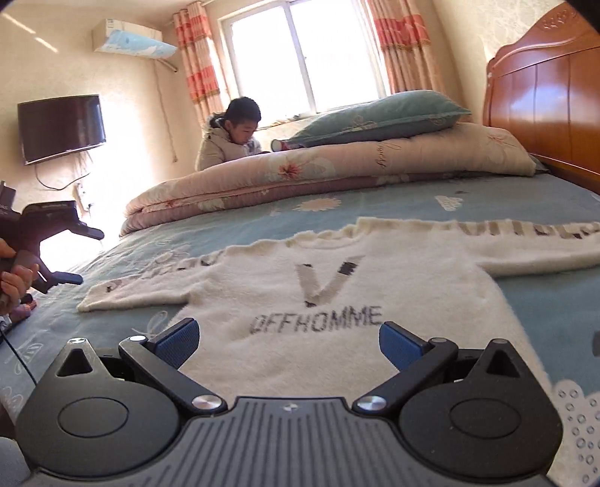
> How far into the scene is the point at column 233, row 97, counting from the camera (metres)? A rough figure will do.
2.4
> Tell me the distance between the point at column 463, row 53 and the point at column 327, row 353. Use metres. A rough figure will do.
2.4
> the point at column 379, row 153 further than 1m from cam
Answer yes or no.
no
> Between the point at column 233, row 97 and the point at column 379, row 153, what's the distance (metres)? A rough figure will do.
2.2
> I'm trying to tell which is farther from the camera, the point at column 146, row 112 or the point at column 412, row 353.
point at column 146, row 112
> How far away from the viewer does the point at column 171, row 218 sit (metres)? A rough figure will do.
1.2
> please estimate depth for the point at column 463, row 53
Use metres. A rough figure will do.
1.4
